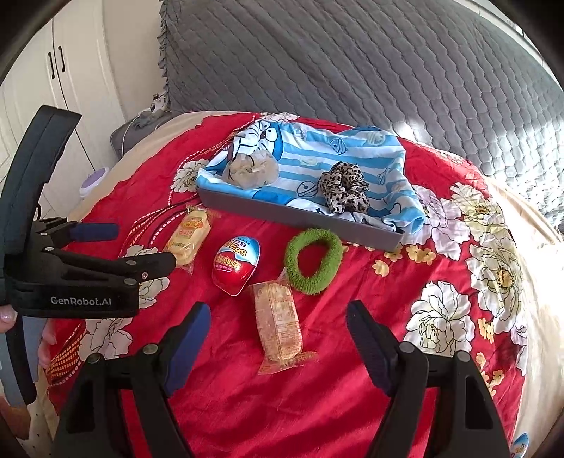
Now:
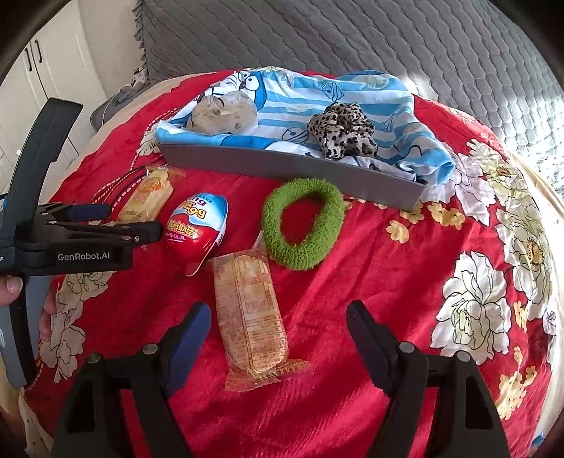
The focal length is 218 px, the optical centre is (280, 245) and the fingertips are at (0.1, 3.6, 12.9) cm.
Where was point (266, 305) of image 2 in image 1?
[290, 316]
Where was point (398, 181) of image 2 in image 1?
[382, 232]
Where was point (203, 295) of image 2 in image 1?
[243, 309]
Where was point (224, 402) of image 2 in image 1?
[255, 385]
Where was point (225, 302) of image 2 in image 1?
[262, 313]
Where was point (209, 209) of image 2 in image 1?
[248, 249]
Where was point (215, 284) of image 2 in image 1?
[255, 302]
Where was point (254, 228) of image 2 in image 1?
[279, 265]
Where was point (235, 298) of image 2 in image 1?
[269, 311]
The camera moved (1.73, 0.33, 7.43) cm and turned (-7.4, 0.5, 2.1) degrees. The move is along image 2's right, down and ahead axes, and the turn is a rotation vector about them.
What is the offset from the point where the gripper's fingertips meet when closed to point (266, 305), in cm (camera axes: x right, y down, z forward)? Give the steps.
Same point in image 1: (290, 316)
Lens distortion: small
Without the rotation = (290, 316) rotated by (7.4, -0.5, -2.1) degrees = (290, 286)
Parallax in x = 290 − 266 = 24 px
Pixels from centre = 290 − 280 = 10 px
Depth = (focal length × move right − pixels from centre × move ahead) / parallax = (218 × 1.73 − 10 × 7.43) / 24 = (377.14 − 74.3) / 24 = 302.84 / 24 = 12.6 cm
Right of the camera ≈ -0.9 cm
Down from the camera ≈ 3.6 cm
From the fingertips = (right, down, depth) − fingertips = (-0.9, 3.6, 12.6) − (0.1, 3.6, 12.9) = (-1.0, 0.0, -0.3) cm
Would closing now pinch that exact spot? yes
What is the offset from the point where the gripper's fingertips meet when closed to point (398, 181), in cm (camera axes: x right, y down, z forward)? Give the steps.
Same point in image 1: (382, 232)
Lens distortion: too large to triangulate
Depth by eye ≈ 15.7 cm
Right of the camera ≈ 9.8 cm
Down from the camera ≈ -5.4 cm
From the fingertips = (right, down, depth) − fingertips = (9.8, -5.4, 15.7) − (0.1, 3.6, 12.9) = (9.7, -9.0, 2.8) cm
Would closing now pinch that exact spot? no
